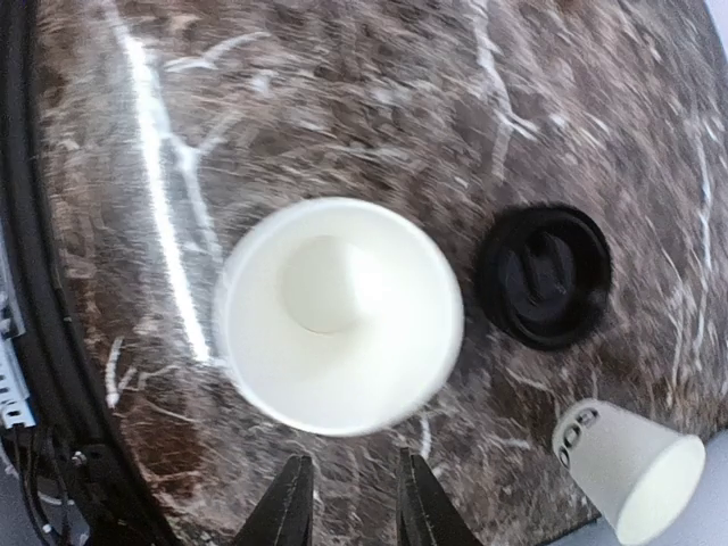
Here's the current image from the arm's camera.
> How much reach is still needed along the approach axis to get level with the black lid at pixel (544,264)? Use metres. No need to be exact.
Approximately 0.14 m.
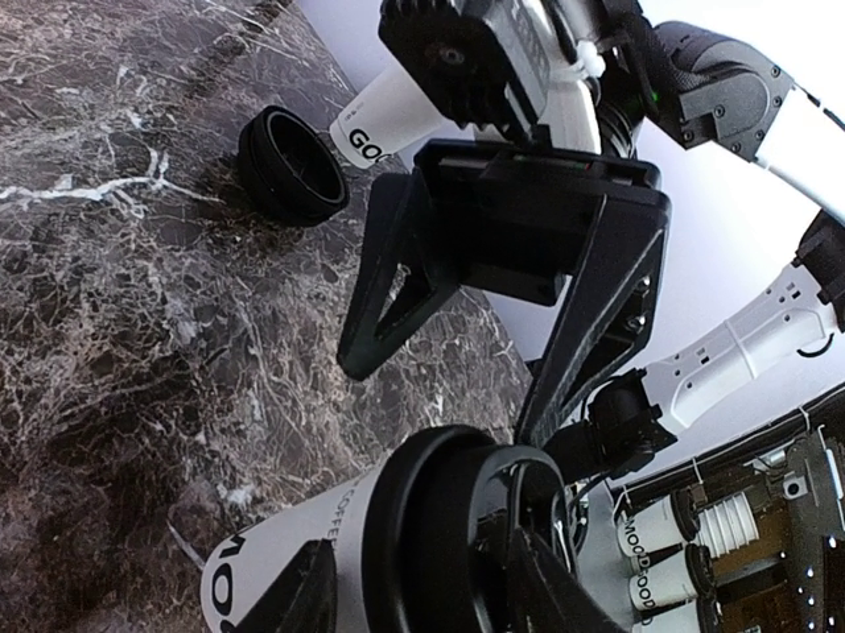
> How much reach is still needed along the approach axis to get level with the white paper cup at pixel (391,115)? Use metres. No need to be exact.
Approximately 0.37 m.
